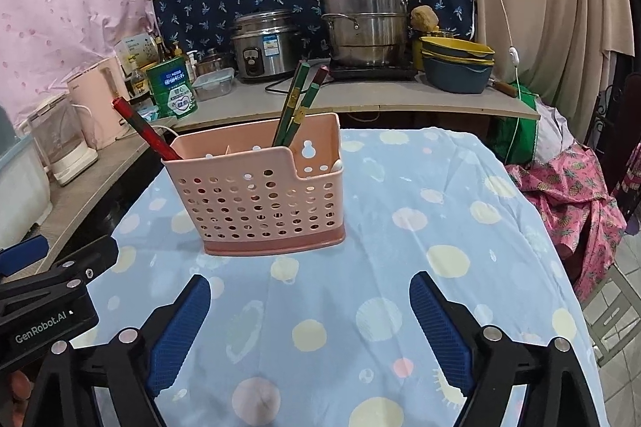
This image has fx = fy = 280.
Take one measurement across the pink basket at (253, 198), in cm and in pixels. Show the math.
Actual size ≈ 15.8 cm
Edge pixels: (249, 123), (264, 254)
Size in pixels = √((264 - 249)² + (254 - 123)²) = 132 px
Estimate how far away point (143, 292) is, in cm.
29.9
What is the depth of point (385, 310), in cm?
26.0
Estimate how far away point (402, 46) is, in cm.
75.6
